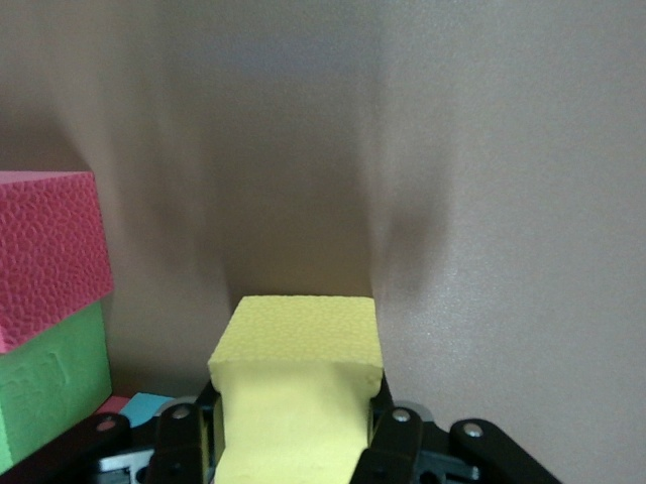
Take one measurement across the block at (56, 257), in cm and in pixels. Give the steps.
Real size ≈ 6.2 cm
Edge pixels: (56, 172), (56, 323)
Size in the image = 323 − 172 = 151 px
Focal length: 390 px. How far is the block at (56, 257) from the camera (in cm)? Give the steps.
Depth = focal length × real size ÷ size in the image = 390 × 6.2 ÷ 151 = 16.0 cm
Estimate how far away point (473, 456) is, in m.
0.097
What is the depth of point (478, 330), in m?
0.174
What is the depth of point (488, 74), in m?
0.146
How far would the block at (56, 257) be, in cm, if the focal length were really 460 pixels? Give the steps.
Depth = focal length × real size ÷ size in the image = 460 × 6.2 ÷ 151 = 18.9 cm
